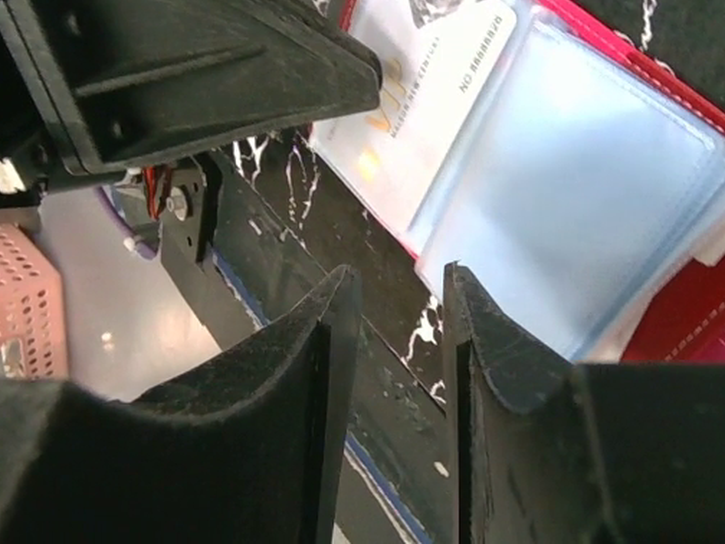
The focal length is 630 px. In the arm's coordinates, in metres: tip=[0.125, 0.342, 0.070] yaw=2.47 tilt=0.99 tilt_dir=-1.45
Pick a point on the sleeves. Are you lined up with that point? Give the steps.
Sleeves: pixel (596, 183)
Where the gripper would land, going straight down: (517, 239)
Gap right in the image ≈ 0.024 m
Gap up in the image ≈ 0.021 m
Image right, in the arm's axes = (cos(yaw), sin(yaw)) = (cos(2.47), sin(2.47)) = (-0.783, 0.622)
Image up, in the arm's axes = (-sin(yaw), cos(yaw)) = (-0.622, -0.783)
Move = gap right × image right + gap up × image up = 0.024 × (-0.783, 0.622) + 0.021 × (-0.622, -0.783) = (-0.032, -0.002) m
New position = tip + move = (0.125, 0.342) + (-0.032, -0.002) = (0.093, 0.340) m
Distance to move = √((-0.032)² + (-0.002)²) = 0.032 m
Lined up (within 0.02 m)? 0.032 ≥ 0.02, so no
